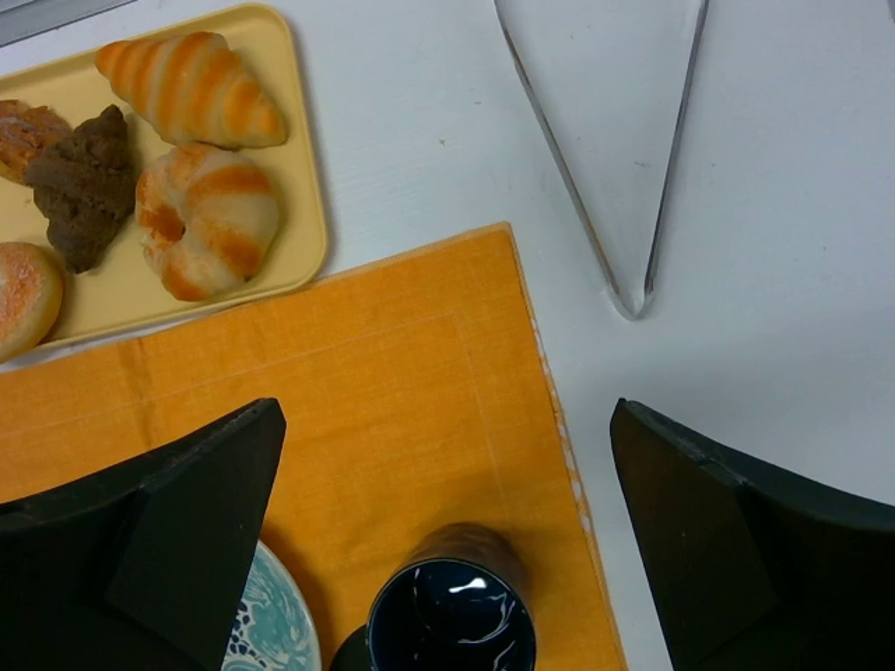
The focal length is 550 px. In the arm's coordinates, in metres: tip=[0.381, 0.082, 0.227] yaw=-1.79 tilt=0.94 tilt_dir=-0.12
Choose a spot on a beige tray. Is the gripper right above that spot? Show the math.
Beige tray: pixel (119, 297)
Going straight down, the gripper lands at: (491, 389)
Gap right in the picture ≈ -0.281 m
Gap up in the picture ≈ 0.070 m
Picture right, in the arm's axes = (cos(yaw), sin(yaw)) = (cos(-1.79), sin(-1.79)) = (-0.217, -0.976)
Picture up, in the arm's axes = (-sin(yaw), cos(yaw)) = (0.976, -0.217)
Move = gap right * picture right + gap up * picture up = -0.281 * (-0.217, -0.976) + 0.070 * (0.976, -0.217) = (0.129, 0.259) m
Goal = tip + move = (0.381, 0.082) + (0.129, 0.259) = (0.510, 0.341) m
Distance to move = sqrt(0.129^2 + 0.259^2) = 0.289 m
Lined up (within 0.02 m)? 0.289 >= 0.02, so no
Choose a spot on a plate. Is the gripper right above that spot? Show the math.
Plate: pixel (274, 635)
Going straight down, the gripper lands at: (491, 389)
Gap right in the picture ≈ -0.146 m
Gap up in the picture ≈ -0.164 m
Picture right, in the arm's axes = (cos(yaw), sin(yaw)) = (cos(-1.79), sin(-1.79)) = (-0.217, -0.976)
Picture up, in the arm's axes = (-sin(yaw), cos(yaw)) = (0.976, -0.217)
Move = gap right * picture right + gap up * picture up = -0.146 * (-0.217, -0.976) + (-0.164) * (0.976, -0.217) = (-0.128, 0.178) m
Goal = tip + move = (0.381, 0.082) + (-0.128, 0.178) = (0.253, 0.260) m
Distance to move = sqrt((-0.128)^2 + 0.178^2) = 0.219 m
Lined up (within 0.02 m)? 0.219 >= 0.02, so no
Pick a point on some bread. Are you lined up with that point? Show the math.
Bread: pixel (206, 203)
Going straight down, the gripper lands at: (491, 389)
Gap right in the picture ≈ -0.183 m
Gap up in the picture ≈ 0.122 m
Picture right, in the arm's axes = (cos(yaw), sin(yaw)) = (cos(-1.79), sin(-1.79)) = (-0.217, -0.976)
Picture up, in the arm's axes = (-sin(yaw), cos(yaw)) = (0.976, -0.217)
Move = gap right * picture right + gap up * picture up = -0.183 * (-0.217, -0.976) + 0.122 * (0.976, -0.217) = (0.159, 0.152) m
Goal = tip + move = (0.381, 0.082) + (0.159, 0.152) = (0.540, 0.234) m
Distance to move = sqrt(0.159^2 + 0.152^2) = 0.220 m
Lined up (within 0.02 m)? 0.220 >= 0.02, so no
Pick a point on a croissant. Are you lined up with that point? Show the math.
Croissant: pixel (188, 84)
Going straight down, the gripper lands at: (491, 389)
Gap right in the picture ≈ -0.203 m
Gap up in the picture ≈ 0.209 m
Picture right, in the arm's axes = (cos(yaw), sin(yaw)) = (cos(-1.79), sin(-1.79)) = (-0.217, -0.976)
Picture up, in the arm's axes = (-sin(yaw), cos(yaw)) = (0.976, -0.217)
Move = gap right * picture right + gap up * picture up = -0.203 * (-0.217, -0.976) + 0.209 * (0.976, -0.217) = (0.248, 0.153) m
Goal = tip + move = (0.381, 0.082) + (0.248, 0.153) = (0.629, 0.235) m
Distance to move = sqrt(0.248^2 + 0.153^2) = 0.291 m
Lined up (within 0.02 m)? 0.291 >= 0.02, so no
